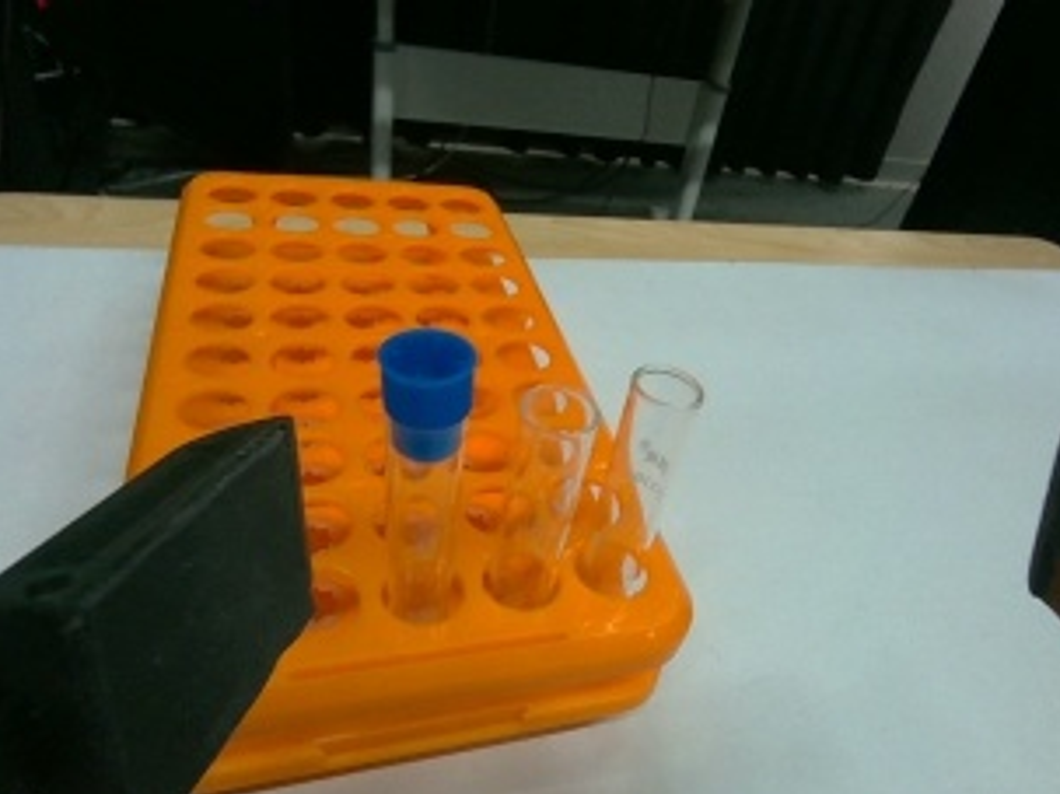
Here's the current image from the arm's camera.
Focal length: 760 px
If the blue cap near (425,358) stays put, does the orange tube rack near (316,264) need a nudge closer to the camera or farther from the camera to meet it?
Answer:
Closer
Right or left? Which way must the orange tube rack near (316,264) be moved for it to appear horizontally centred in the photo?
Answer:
Right
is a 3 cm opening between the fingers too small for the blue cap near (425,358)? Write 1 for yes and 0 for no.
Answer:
0
